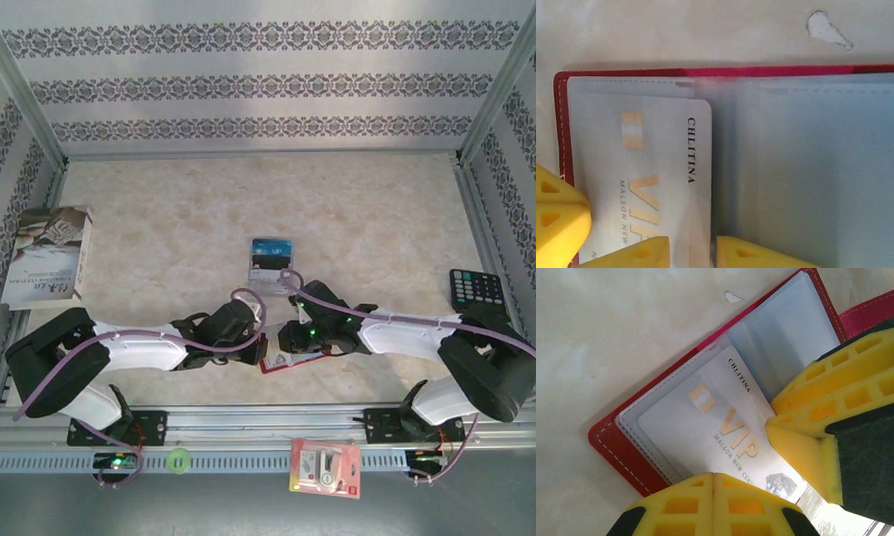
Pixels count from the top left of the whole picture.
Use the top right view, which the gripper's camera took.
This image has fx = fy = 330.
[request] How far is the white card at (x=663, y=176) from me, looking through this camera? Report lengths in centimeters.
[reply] The white card at (x=663, y=176) is at a depth of 9.6 cm.
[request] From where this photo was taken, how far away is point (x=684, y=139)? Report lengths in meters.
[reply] The range from the camera to point (x=684, y=139) is 0.091 m.
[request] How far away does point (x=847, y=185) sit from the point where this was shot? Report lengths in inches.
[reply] Relative to the camera, point (x=847, y=185) sits at a depth of 3.1 in.
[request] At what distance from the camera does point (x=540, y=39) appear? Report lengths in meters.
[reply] Point (x=540, y=39) lies at roughly 0.124 m from the camera.
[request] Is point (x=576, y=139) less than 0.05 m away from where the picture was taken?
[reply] No
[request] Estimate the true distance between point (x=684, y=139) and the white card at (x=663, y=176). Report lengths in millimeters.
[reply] Between point (x=684, y=139) and the white card at (x=663, y=176), the distance is 14 mm.
